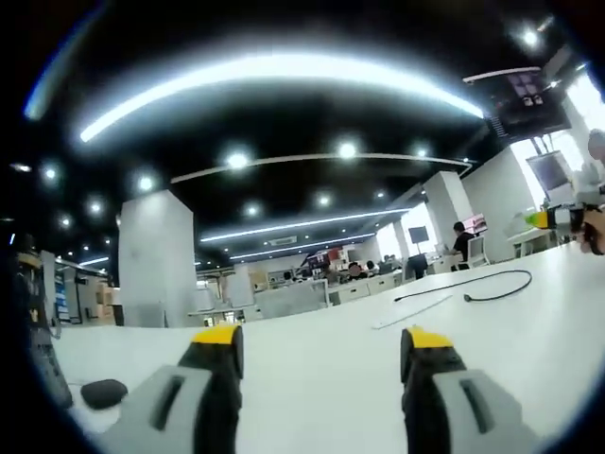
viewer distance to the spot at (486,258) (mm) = 2454
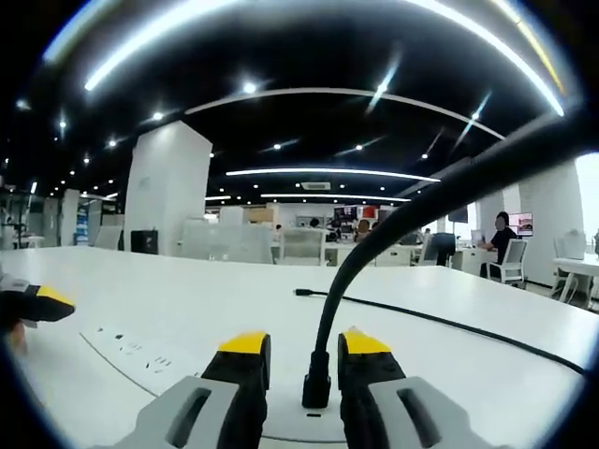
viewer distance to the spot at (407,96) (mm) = 2062
